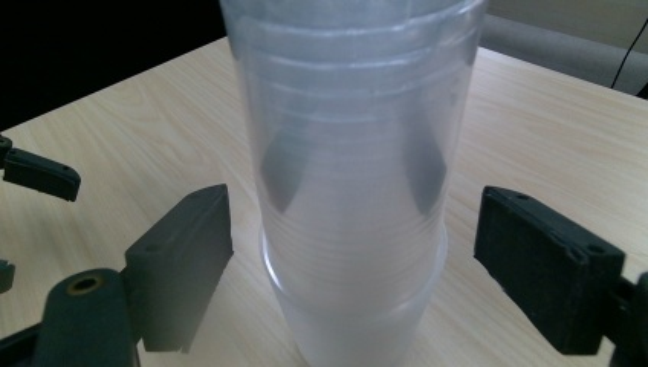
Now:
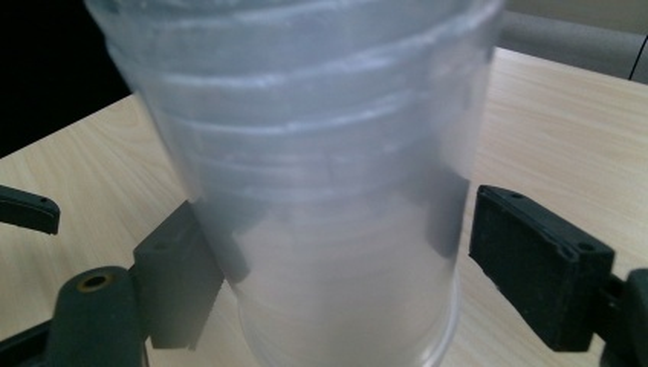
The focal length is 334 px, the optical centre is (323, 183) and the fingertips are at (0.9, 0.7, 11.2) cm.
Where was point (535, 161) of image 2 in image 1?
[516, 154]
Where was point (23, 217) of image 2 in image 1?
[45, 183]
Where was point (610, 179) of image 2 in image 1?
[581, 173]
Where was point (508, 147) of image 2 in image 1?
[492, 140]
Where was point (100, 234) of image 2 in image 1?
[109, 205]
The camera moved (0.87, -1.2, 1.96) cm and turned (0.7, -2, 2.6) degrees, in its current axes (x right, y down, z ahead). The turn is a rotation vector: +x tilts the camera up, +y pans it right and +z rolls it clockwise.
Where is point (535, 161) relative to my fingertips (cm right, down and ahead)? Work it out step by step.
In image 1: (516, 154)
Lens distortion: small
Without the rotation = (516, 154) rotated by (-0.7, 2, -2.6) degrees = (530, 148)
Parallax in y = 148 - 161 = -13 px
Pixels from centre = 148 - 183 = -35 px
Depth = (focal length × move down - pixels from centre × move ahead) / parallax = (334 × (-1.2) - (-35) × 1.96) / (-13) = (-400.8 - (-68.6)) / (-13) = -332.2 / (-13) = 25.6 cm
Right of the camera ≈ 16.5 cm
Down from the camera ≈ -1.7 cm
From the fingertips = (right, down, depth) - fingertips = (16.5, -1.7, 25.6) - (0.9, 0.7, 11.2) = (15.6, -2.4, 14.4) cm
Would closing now pinch that exact spot? no
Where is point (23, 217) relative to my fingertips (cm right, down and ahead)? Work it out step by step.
In image 1: (45, 183)
Lens distortion: small
Without the rotation = (45, 183) rotated by (-0.7, 2, -2.6) degrees = (64, 199)
Parallax in x = 64 - 23 = 41 px
Pixels from centre = 64 - 323 = -259 px
Depth = (focal length × move right - pixels from centre × move ahead) / parallax = (334 × 0.87 - (-259) × 1.96) / 41 = (290.58 - (-507.64)) / 41 = 798.22 / 41 = 19.5 cm
Right of the camera ≈ -17.7 cm
Down from the camera ≈ 2.1 cm
From the fingertips = (right, down, depth) - fingertips = (-17.7, 2.1, 19.5) - (0.9, 0.7, 11.2) = (-18.6, 1.4, 8.3) cm
Would closing now pinch that exact spot? no
